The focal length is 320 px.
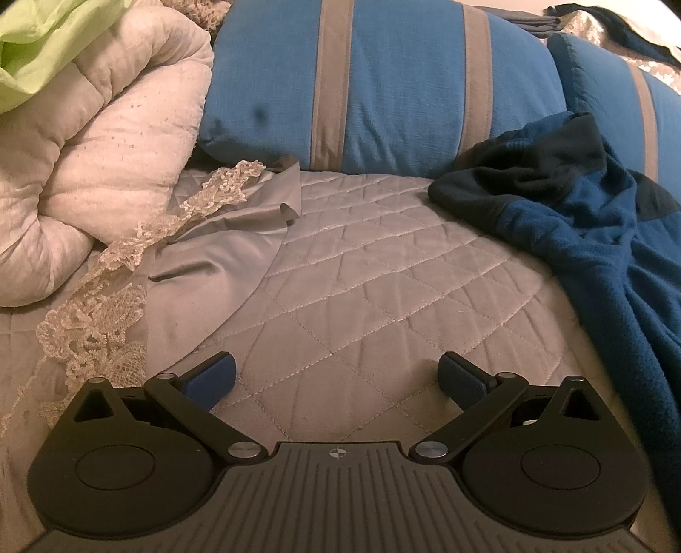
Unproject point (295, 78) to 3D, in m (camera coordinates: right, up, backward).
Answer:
(-0.056, 0.249, -0.319)

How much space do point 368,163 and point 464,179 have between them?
14.9 cm

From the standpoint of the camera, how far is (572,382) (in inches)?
3.02

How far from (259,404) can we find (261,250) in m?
0.111

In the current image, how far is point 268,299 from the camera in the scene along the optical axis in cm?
15.8

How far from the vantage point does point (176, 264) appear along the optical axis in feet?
0.521

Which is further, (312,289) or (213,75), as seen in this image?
(213,75)

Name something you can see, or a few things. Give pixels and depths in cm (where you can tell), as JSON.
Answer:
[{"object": "striped pillows", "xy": [383, 85], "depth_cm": 33.3}, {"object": "blue fleece garment", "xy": [596, 238]}]

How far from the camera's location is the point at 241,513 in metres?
0.041

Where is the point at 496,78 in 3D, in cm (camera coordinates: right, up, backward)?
(22.4, 29.3, -33.5)

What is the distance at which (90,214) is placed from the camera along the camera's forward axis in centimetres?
19.7

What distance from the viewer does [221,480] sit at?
49mm

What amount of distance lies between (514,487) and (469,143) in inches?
16.45

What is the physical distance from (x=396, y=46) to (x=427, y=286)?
34.3 cm

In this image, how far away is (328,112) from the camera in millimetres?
344

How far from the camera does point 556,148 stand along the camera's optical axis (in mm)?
261

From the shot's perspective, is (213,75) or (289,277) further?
(213,75)

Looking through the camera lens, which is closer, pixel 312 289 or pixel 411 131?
pixel 312 289
